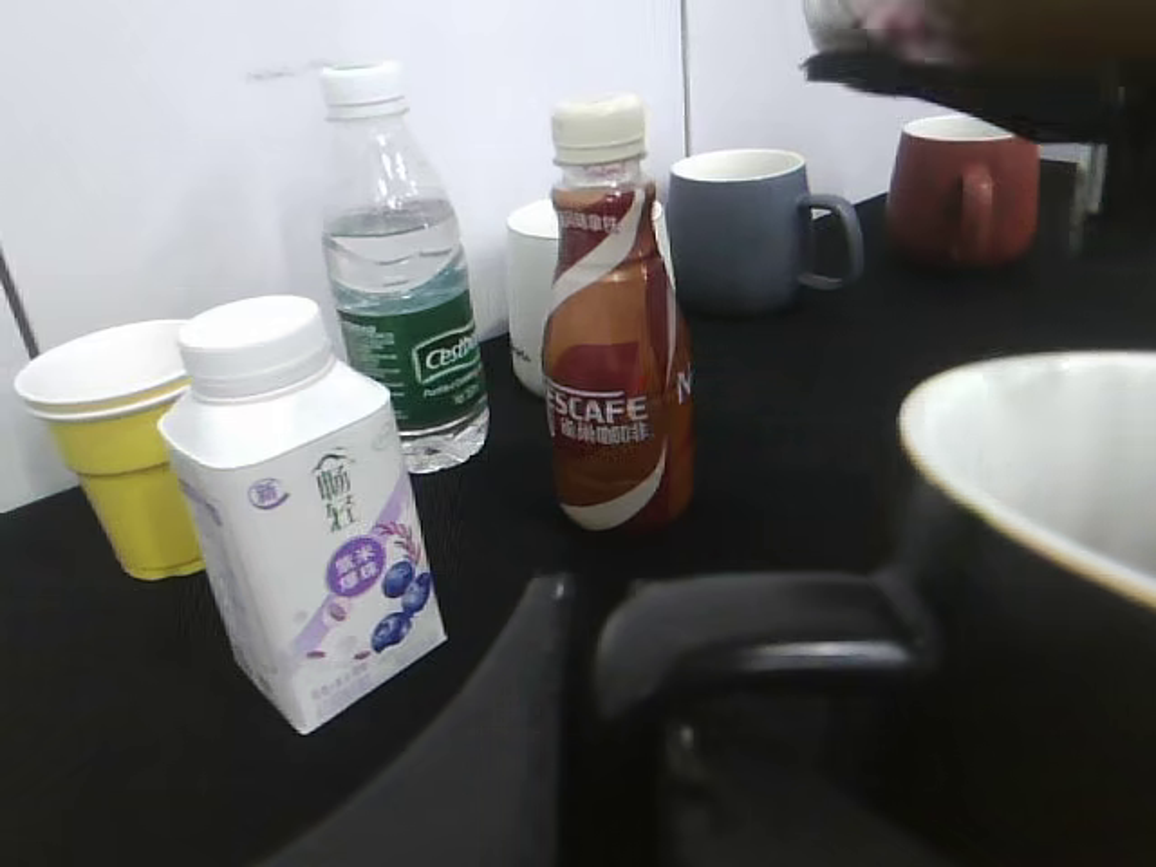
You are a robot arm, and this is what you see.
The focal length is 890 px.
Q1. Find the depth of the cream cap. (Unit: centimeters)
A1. 28.8 centimetres

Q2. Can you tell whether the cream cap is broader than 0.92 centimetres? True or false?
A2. true

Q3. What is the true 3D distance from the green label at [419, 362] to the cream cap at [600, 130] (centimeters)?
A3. 13.4 centimetres

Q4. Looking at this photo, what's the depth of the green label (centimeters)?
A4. 37.4 centimetres

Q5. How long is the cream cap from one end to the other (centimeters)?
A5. 3.1 centimetres

